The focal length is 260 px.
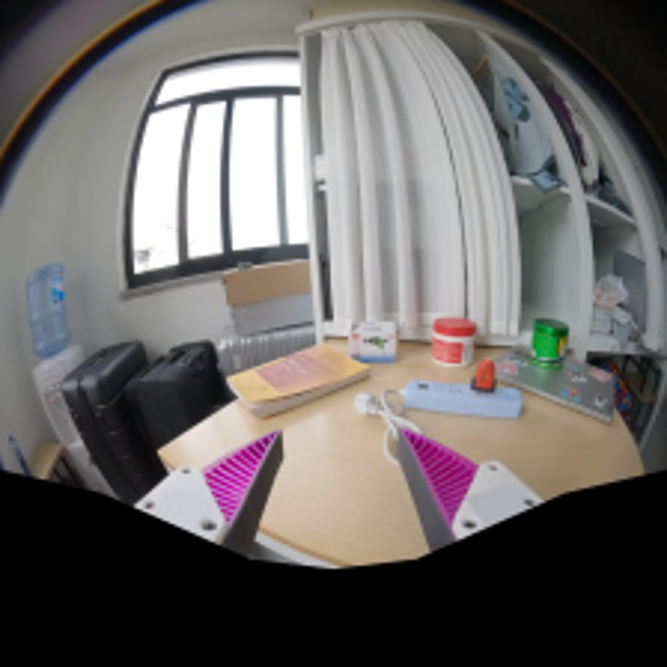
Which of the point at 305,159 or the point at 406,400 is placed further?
the point at 305,159

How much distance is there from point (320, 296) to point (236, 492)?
0.665 meters

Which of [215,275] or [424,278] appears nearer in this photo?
[424,278]

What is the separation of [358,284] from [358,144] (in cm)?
37.3

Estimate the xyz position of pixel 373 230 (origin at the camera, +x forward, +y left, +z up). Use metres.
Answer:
(0.574, -0.093, 0.239)

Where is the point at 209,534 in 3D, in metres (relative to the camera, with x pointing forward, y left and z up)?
(0.052, 0.037, -0.060)

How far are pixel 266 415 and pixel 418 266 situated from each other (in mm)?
472

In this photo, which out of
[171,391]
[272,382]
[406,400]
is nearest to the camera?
[406,400]

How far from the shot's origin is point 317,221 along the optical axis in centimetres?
67.6

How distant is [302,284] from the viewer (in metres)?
0.950

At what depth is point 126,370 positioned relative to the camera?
71.5 cm

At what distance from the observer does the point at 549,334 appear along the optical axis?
0.379 metres

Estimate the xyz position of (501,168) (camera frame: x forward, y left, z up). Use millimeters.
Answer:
(422, -400, 393)

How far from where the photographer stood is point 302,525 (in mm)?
191

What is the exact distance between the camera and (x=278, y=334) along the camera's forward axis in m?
0.922

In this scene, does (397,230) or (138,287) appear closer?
(397,230)

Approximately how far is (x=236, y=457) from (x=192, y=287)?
1.159 meters

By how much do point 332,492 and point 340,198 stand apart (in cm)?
59.0

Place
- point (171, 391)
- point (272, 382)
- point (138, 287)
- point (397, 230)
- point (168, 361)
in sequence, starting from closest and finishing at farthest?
point (272, 382) → point (397, 230) → point (171, 391) → point (168, 361) → point (138, 287)

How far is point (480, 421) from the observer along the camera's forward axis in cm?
31.5

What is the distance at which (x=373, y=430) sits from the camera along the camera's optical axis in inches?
13.20

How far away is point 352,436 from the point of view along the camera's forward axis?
1.071 feet

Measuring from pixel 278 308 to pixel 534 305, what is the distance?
1047 mm
